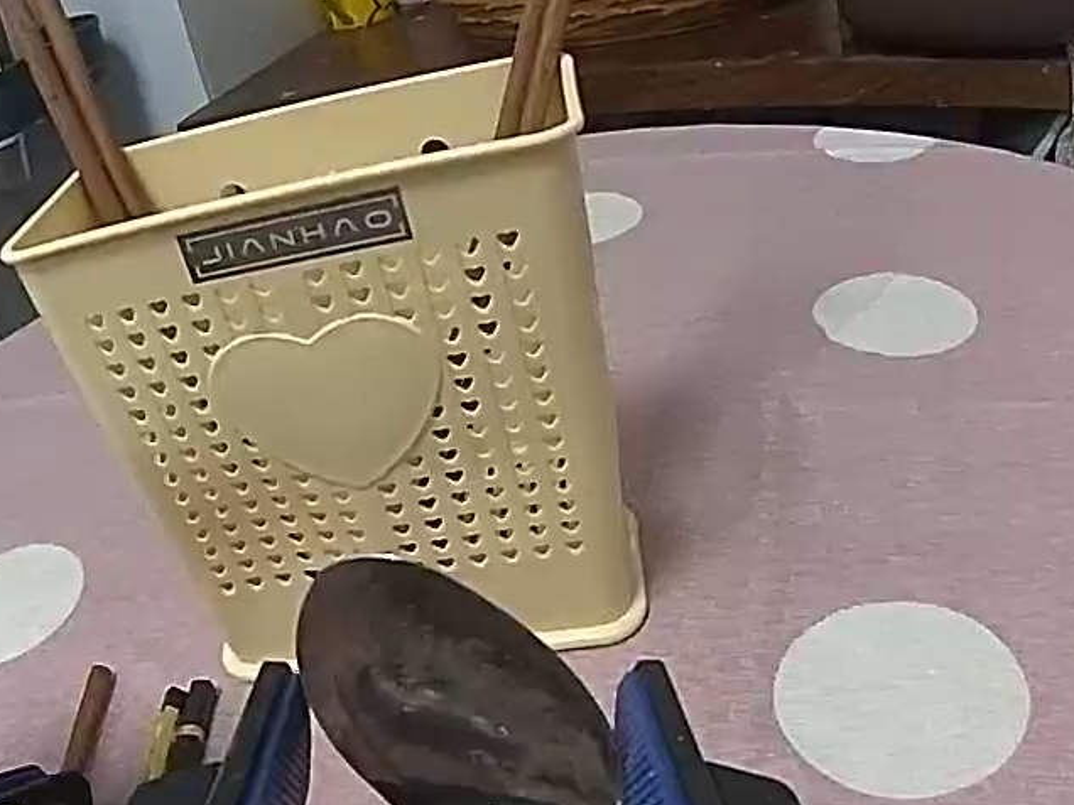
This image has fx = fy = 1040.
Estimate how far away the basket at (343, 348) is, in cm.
26.2
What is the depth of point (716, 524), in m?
0.328
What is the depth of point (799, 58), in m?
0.709
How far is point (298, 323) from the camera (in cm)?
23.7
